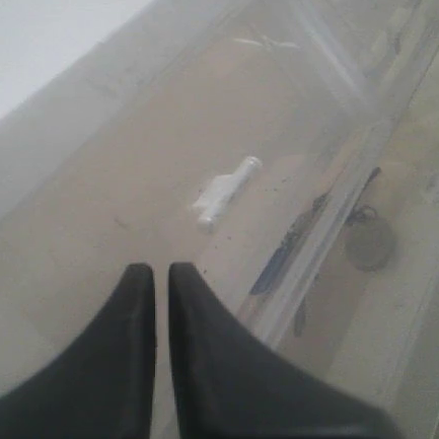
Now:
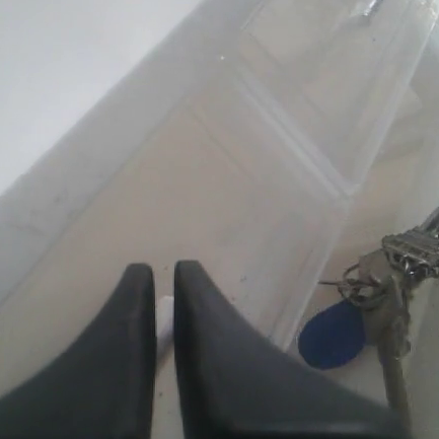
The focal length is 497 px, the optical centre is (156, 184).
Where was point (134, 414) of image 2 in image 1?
on the gripper
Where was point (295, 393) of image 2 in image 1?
on the gripper
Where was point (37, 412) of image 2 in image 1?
on the gripper
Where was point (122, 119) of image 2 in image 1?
[192, 5]
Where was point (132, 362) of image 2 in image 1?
on the gripper
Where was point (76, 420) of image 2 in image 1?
on the gripper
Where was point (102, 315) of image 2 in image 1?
on the gripper
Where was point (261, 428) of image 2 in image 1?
on the gripper
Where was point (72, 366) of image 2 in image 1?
on the gripper
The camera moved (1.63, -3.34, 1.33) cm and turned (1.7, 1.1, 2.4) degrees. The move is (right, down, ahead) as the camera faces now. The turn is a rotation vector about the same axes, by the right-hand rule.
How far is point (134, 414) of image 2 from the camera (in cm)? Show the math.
In image 1: it moves with the camera, so can't triangulate
Depth ≈ 5.6 cm
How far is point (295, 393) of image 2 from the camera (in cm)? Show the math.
In image 1: it moves with the camera, so can't triangulate
Depth ≈ 6.2 cm
